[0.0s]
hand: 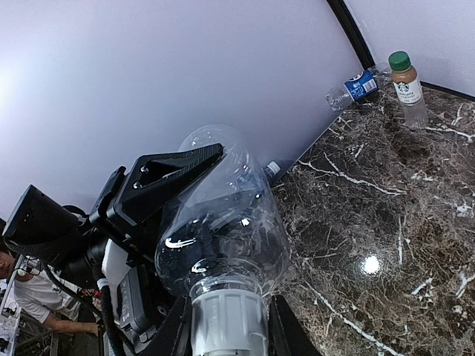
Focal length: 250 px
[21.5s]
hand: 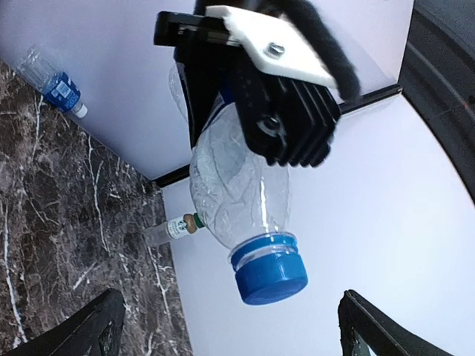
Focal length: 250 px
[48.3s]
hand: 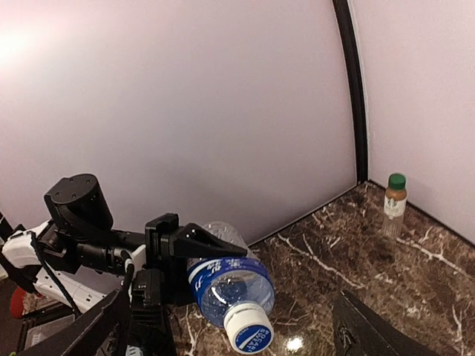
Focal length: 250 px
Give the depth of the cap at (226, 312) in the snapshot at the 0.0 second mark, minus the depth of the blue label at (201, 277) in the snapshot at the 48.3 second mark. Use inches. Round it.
-5
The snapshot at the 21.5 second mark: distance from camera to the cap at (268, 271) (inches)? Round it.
4
